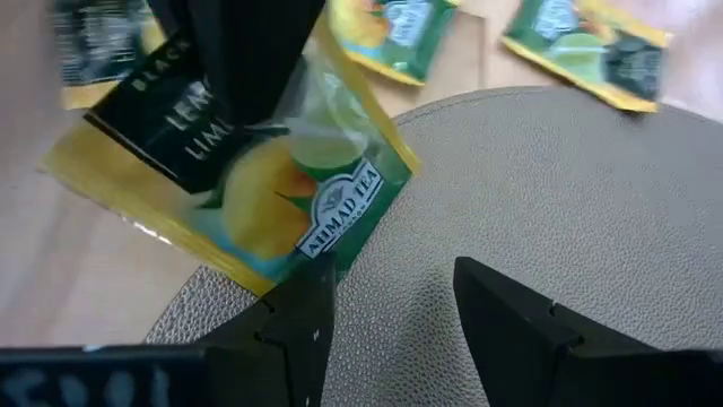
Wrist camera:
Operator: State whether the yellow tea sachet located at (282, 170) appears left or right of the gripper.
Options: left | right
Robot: left
